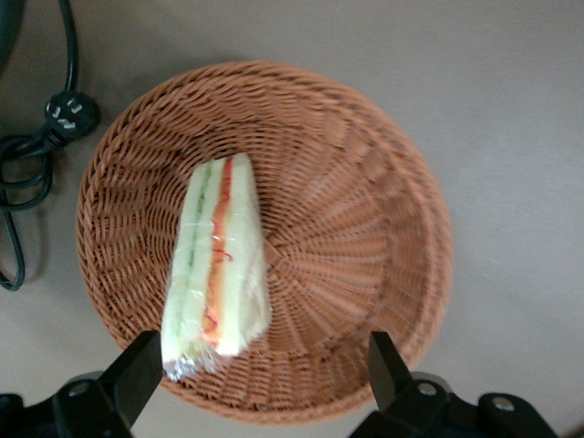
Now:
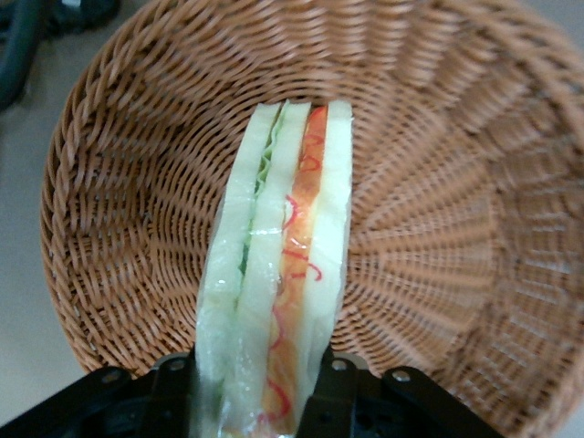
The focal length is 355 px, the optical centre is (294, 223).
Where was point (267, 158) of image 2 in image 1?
[201, 198]
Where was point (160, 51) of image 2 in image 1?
[126, 148]
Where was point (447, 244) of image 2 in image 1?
[347, 225]
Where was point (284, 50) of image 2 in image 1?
[204, 124]
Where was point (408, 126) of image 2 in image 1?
[298, 152]
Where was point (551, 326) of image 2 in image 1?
[417, 266]
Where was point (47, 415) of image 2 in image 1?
on the gripper
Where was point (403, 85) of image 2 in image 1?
[288, 127]
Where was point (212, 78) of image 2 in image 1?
[165, 151]
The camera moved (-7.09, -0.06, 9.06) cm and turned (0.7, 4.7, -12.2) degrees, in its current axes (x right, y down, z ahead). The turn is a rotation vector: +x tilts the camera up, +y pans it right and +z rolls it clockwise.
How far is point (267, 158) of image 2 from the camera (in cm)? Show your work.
In image 1: (201, 198)
Lens distortion: small
Without the rotation = (201, 198) rotated by (-0.7, -4.7, 12.2) degrees = (177, 179)
Disparity in x = 177 − 267 = -90 px
Pixels from centre = 177 − 294 = -117 px
Depth = (focal length × move right − pixels from centre × move ahead) / disparity = (355 × (-7.09) − (-117) × 9.06) / (-90) = (-2516.95 − (-1060.02)) / (-90) = -1456.93 / (-90) = 16.2 cm
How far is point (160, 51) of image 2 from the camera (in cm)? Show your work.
In image 1: (126, 148)
Lens distortion: small
Without the rotation = (126, 148) rotated by (-0.7, -4.7, 12.2) degrees = (110, 111)
Disparity in y = 111 − 51 = 60 px
Pixels from centre = 111 − 223 = -112 px
Depth = (focal length × move down − pixels from centre × move ahead) / disparity = (355 × (-0.06) − (-112) × 9.06) / 60 = (-21.3 − (-1014.72)) / 60 = 993.42 / 60 = 16.6 cm
